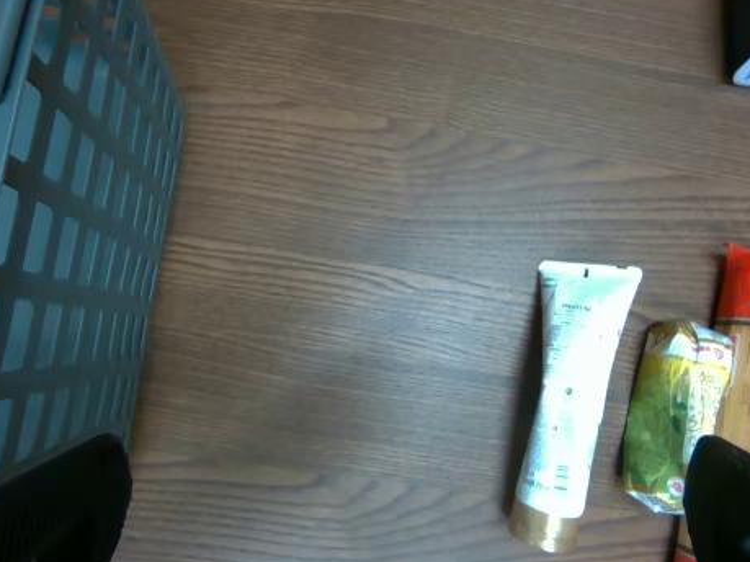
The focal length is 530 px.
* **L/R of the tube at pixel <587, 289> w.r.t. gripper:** right
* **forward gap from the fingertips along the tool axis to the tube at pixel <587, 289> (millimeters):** 282
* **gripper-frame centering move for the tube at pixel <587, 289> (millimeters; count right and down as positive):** 140, 111
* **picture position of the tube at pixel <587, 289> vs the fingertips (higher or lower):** higher
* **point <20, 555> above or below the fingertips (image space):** below
